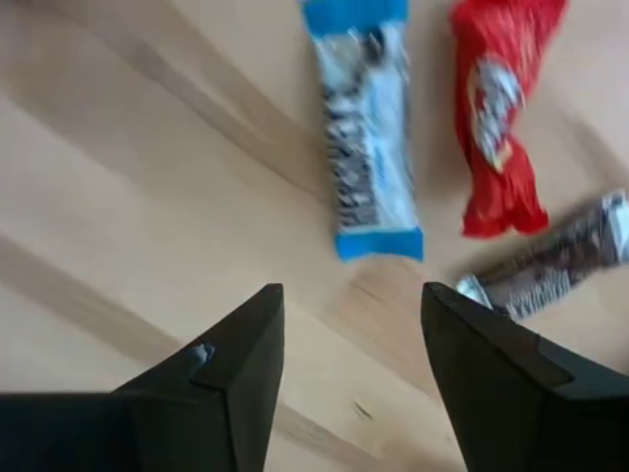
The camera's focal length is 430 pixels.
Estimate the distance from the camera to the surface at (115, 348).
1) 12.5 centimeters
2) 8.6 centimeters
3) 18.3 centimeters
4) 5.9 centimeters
3) 18.3 centimeters
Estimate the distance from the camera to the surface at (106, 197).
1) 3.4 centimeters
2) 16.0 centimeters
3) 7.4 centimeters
2) 16.0 centimeters
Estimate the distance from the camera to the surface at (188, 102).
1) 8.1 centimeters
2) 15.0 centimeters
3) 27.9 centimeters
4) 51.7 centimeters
2) 15.0 centimeters
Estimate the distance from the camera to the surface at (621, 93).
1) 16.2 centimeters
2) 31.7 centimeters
1) 16.2 centimeters
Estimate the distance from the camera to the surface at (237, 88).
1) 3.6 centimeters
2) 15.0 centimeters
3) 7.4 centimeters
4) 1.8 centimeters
2) 15.0 centimeters
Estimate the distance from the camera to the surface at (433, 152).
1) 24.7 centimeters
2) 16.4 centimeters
2) 16.4 centimeters
